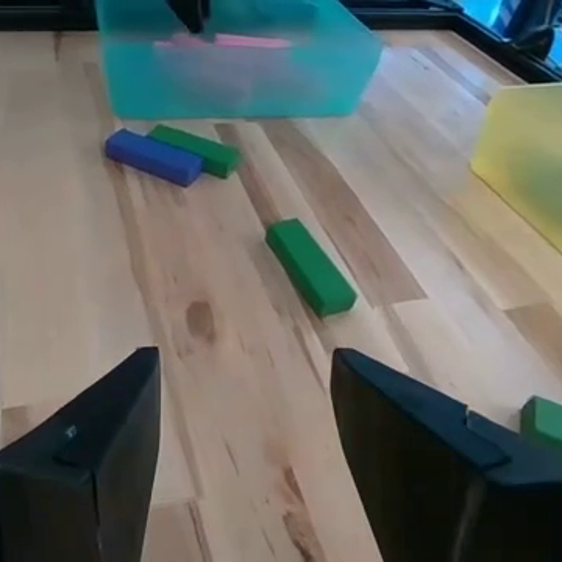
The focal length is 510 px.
- Would a leftward swipe starting at the green block at pixel [320, 283], as seen by the camera, head toward the blue block at pixel [133, 149]?
= yes
- Sweeping across the picture rightward, which of the blue block at pixel [133, 149] or the green block at pixel [320, 283] gets touched first?
= the blue block
